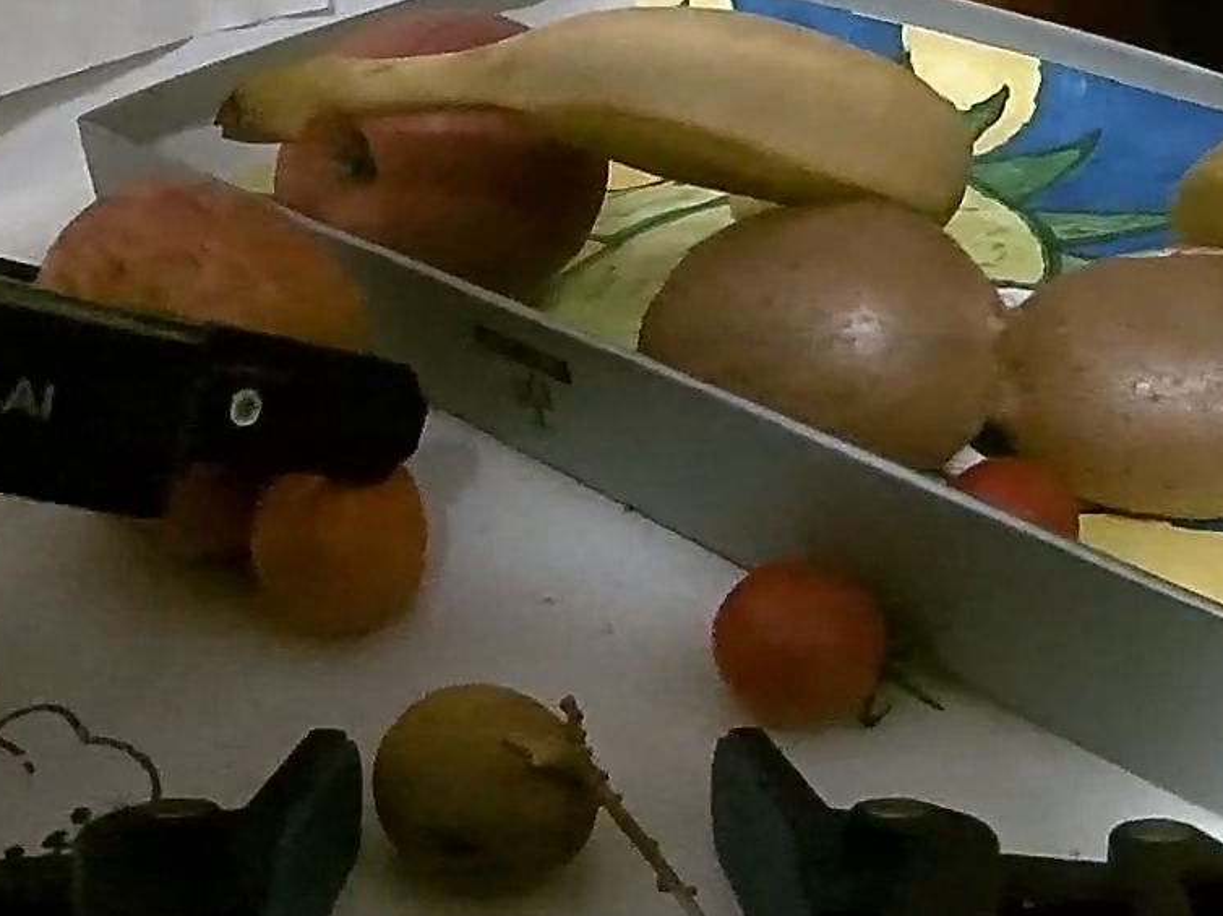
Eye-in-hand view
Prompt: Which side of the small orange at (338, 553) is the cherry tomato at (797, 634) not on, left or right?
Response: left

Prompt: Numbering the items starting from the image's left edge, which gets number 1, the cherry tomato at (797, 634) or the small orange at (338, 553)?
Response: the small orange

